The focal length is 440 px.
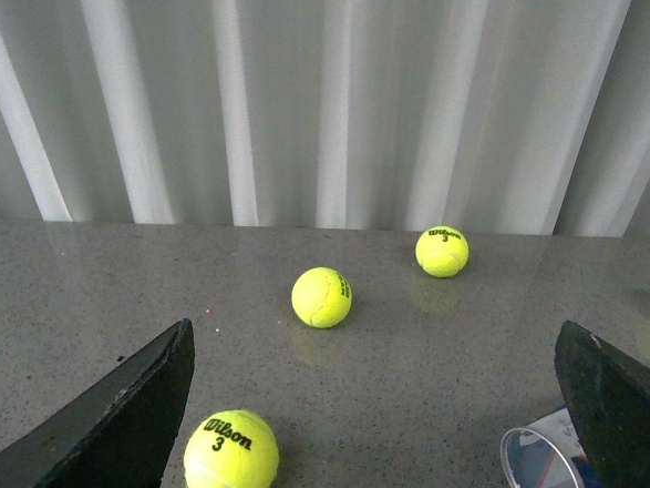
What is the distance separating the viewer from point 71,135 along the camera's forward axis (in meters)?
0.642

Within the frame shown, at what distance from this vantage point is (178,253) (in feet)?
2.067

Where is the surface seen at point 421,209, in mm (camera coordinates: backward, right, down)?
(-702, 154, -55)

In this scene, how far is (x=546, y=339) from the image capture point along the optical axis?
0.509m

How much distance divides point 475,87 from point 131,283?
52.2cm

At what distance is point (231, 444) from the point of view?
0.309m

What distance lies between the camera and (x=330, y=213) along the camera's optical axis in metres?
0.709

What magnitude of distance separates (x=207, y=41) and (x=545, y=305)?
55.4 cm

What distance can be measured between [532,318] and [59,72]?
695 millimetres

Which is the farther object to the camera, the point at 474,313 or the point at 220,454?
the point at 474,313

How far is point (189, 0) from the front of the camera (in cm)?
54.8

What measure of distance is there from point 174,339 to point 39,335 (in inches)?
19.06

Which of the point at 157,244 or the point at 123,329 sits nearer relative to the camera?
the point at 123,329

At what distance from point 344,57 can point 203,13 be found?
18.4cm

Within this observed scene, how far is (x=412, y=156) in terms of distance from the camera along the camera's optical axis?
667mm

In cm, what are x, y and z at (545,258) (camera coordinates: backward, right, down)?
(-67.1, 33.9, 2.3)

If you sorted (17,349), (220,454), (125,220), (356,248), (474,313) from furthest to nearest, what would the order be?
(125,220)
(356,248)
(474,313)
(17,349)
(220,454)

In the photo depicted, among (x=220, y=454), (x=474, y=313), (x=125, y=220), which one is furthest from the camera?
(x=125, y=220)

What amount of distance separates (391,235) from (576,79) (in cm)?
33.4

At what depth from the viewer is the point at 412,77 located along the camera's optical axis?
1.980 feet

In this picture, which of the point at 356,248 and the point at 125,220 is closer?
the point at 356,248

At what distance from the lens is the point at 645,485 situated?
0.075 metres

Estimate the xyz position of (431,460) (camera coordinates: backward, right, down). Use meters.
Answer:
(-0.372, 0.091, 0.185)
